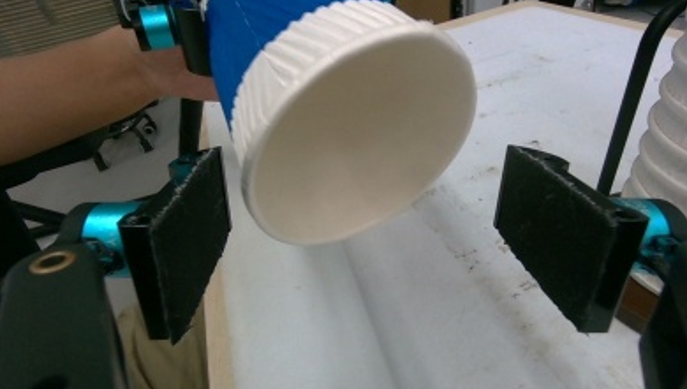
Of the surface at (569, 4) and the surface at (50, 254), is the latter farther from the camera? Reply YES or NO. NO
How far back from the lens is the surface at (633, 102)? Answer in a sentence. Along the camera's viewing axis, the surface at (633, 102) is 176 mm out.
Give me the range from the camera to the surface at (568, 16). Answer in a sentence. The distance between the lens and the surface at (568, 16) is 518 mm.
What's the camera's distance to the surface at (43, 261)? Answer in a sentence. The z-distance from the camera to the surface at (43, 261) is 62 mm.
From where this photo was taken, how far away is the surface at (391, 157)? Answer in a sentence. From the look of it, the surface at (391, 157) is 120 mm from the camera.
